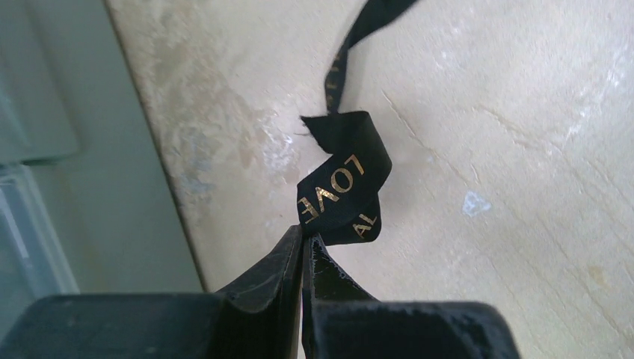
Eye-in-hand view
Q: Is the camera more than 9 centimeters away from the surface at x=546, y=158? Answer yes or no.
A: Yes
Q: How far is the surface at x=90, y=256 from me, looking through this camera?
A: Estimated at 17.1 centimeters.
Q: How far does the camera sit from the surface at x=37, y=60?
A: 16.6 centimeters.
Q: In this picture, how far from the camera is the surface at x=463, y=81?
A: About 19.8 centimeters.
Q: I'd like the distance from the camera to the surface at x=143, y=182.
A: Close to 22.7 centimeters.
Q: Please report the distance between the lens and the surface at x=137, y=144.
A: About 23.0 centimeters.
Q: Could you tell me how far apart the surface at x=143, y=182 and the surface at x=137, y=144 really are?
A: approx 2.8 centimeters
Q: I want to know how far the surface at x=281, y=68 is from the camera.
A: 22.2 centimeters.
